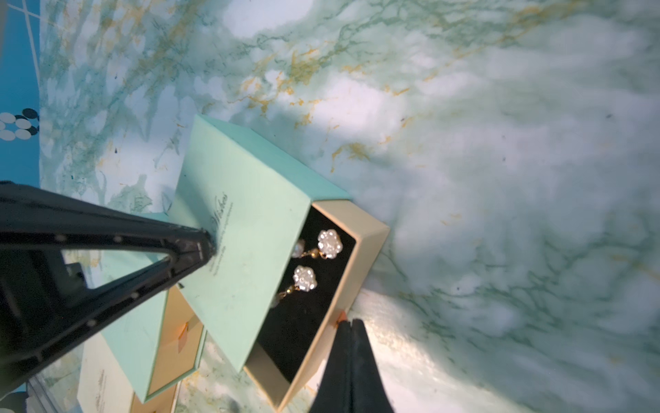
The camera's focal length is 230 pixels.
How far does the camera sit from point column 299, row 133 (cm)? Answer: It's roughly 13.6 cm from the lens.
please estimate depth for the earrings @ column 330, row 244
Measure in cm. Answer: About 9.9 cm from the camera.
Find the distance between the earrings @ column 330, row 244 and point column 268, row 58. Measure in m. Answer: Roughly 0.121 m in a straight line.
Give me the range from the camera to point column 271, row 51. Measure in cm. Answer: About 14.7 cm from the camera.
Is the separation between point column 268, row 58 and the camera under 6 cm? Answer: No.
